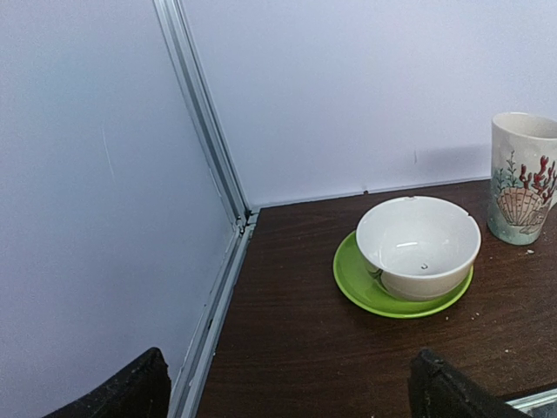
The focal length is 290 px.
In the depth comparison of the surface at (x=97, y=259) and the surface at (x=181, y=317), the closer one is the surface at (x=97, y=259).
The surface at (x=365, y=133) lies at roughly 16.9 in from the camera.
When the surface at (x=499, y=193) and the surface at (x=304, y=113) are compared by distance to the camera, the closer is the surface at (x=499, y=193).
